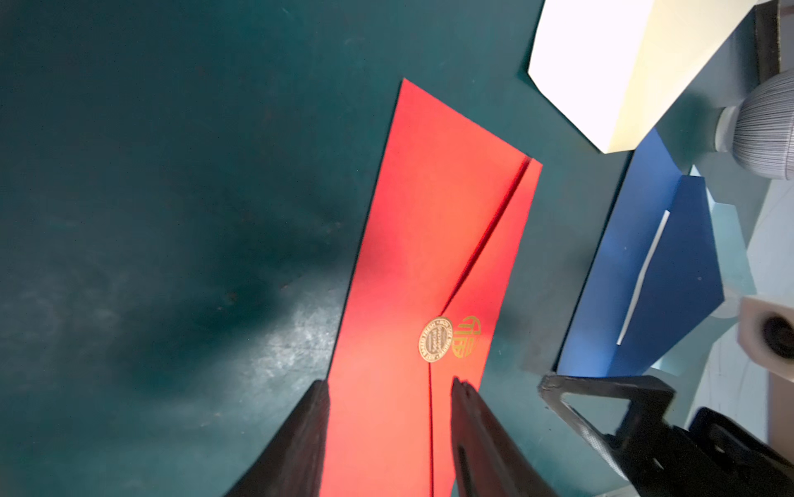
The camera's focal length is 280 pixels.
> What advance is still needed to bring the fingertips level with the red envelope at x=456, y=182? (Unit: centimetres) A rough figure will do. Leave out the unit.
8
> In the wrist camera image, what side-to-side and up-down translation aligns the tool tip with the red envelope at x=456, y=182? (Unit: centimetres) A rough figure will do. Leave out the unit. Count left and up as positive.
(-3, 5)
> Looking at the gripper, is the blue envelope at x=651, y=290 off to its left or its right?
right
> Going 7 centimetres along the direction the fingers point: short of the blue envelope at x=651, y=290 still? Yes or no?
yes
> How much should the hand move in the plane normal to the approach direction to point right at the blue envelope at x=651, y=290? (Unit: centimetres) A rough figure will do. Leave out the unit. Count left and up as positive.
(-26, -8)
